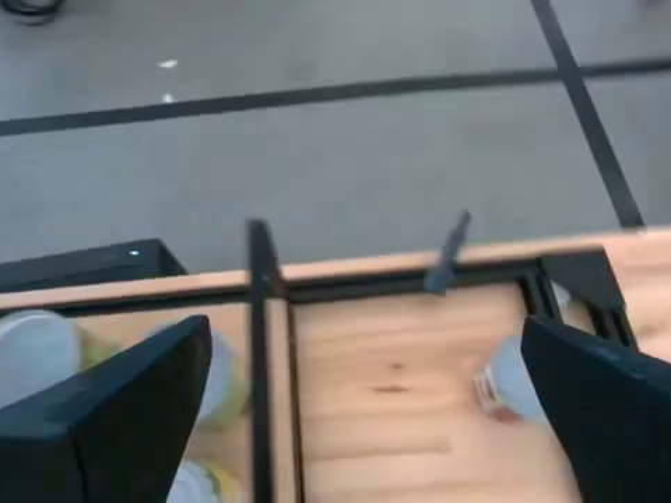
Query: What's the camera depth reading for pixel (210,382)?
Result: about 0.28 metres
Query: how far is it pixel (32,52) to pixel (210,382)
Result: about 2.09 metres
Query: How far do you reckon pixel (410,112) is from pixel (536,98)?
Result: about 0.46 metres
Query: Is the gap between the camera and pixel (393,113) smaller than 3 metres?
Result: yes
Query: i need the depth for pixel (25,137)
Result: about 1.62 metres
